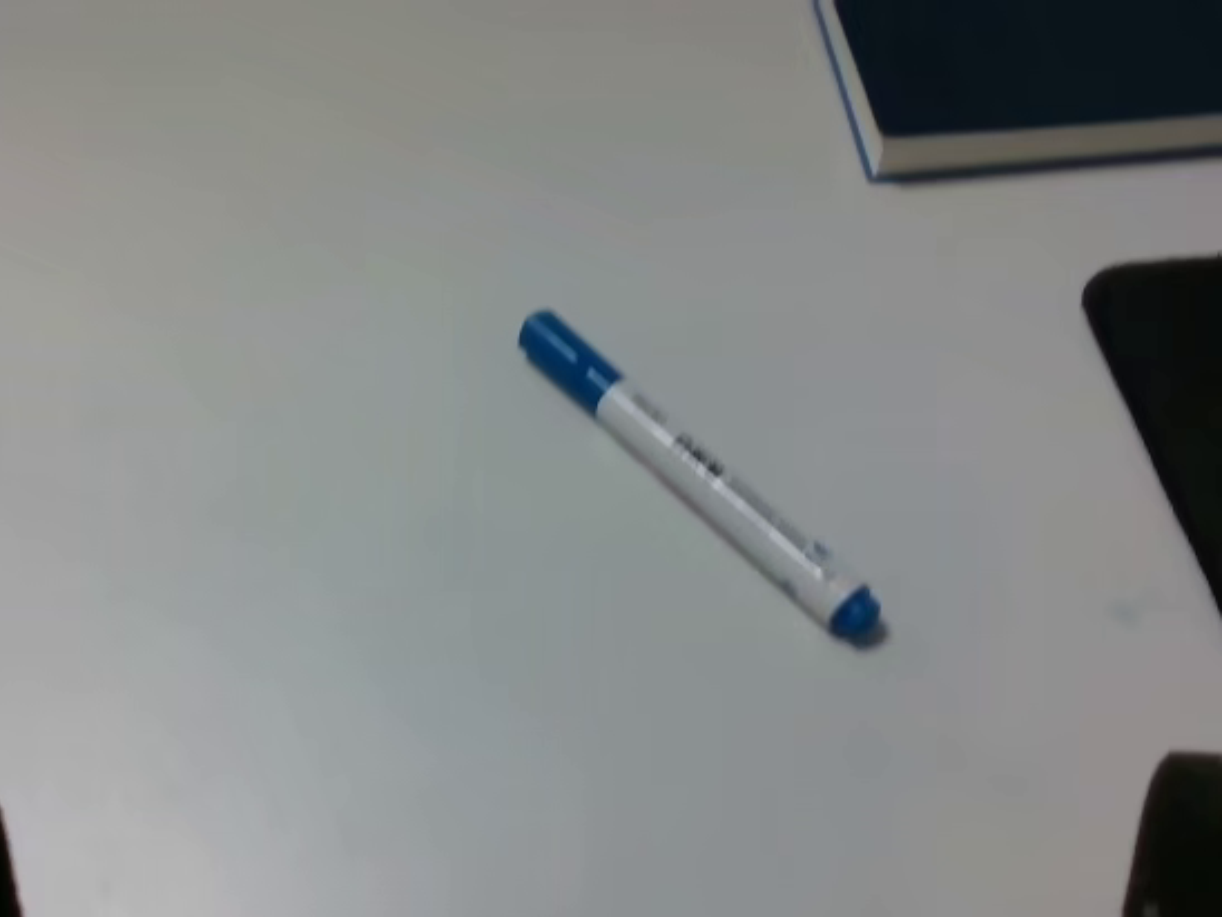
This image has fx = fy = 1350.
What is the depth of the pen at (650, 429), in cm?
40.3
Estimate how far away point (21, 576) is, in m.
0.379
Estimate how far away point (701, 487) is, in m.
0.384
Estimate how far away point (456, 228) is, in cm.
44.9
